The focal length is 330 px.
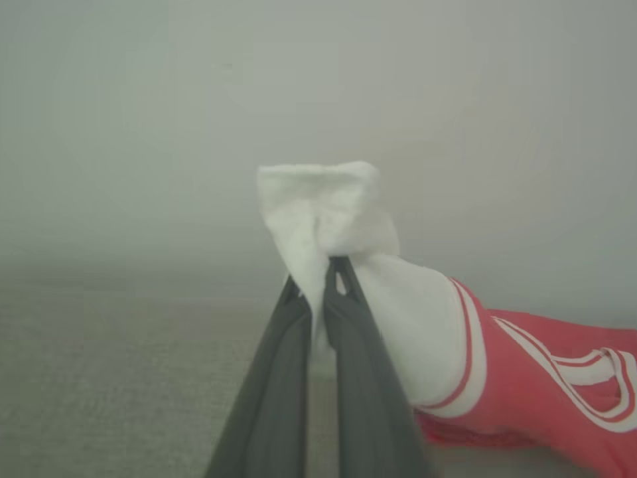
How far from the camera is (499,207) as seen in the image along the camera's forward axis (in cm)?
39.2

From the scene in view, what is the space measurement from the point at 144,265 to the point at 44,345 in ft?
0.778

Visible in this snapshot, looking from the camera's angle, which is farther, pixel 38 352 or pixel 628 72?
pixel 628 72

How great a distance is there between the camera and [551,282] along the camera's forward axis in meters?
0.458

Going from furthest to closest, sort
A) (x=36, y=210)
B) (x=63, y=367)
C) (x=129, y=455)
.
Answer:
(x=36, y=210) > (x=63, y=367) > (x=129, y=455)

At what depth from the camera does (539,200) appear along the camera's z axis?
0.386 m

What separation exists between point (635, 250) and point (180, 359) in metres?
0.587

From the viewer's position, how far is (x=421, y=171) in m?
0.369

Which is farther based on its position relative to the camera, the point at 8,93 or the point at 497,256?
the point at 497,256

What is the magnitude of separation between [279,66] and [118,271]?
34.9cm

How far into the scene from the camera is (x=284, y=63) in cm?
31.3

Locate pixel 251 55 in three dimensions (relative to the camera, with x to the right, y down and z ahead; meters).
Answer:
(-0.065, -0.178, 0.310)

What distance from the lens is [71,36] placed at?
0.304 metres

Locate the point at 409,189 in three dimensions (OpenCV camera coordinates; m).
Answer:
(0.108, -0.059, 0.381)

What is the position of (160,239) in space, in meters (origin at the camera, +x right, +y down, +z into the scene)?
(-0.203, 0.000, 0.428)

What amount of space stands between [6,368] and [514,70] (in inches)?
18.92

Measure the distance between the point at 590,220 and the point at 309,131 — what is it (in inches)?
15.16

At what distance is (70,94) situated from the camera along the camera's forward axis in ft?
1.095

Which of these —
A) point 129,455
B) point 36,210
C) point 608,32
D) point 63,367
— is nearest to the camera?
point 129,455

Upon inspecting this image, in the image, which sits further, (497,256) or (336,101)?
(497,256)

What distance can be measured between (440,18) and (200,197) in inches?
12.57

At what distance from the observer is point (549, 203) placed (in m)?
0.388

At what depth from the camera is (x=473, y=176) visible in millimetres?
370
